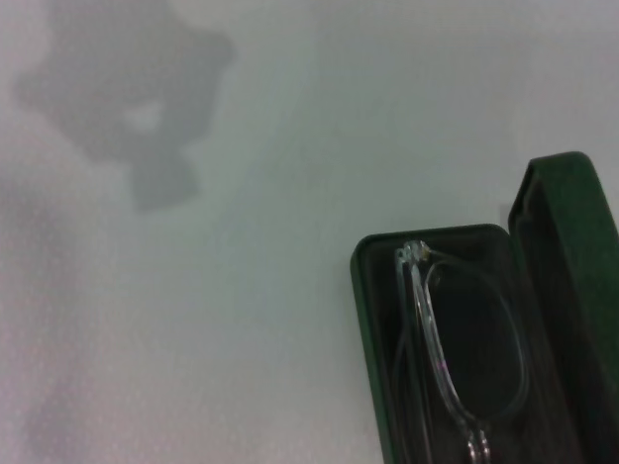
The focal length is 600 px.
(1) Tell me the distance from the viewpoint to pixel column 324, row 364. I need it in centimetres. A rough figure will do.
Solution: 24
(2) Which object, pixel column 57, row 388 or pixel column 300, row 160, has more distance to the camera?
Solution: pixel column 300, row 160
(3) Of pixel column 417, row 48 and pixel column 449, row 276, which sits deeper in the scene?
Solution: pixel column 417, row 48
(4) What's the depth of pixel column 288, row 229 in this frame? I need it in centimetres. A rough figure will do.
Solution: 25
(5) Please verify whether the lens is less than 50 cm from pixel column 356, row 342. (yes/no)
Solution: Yes
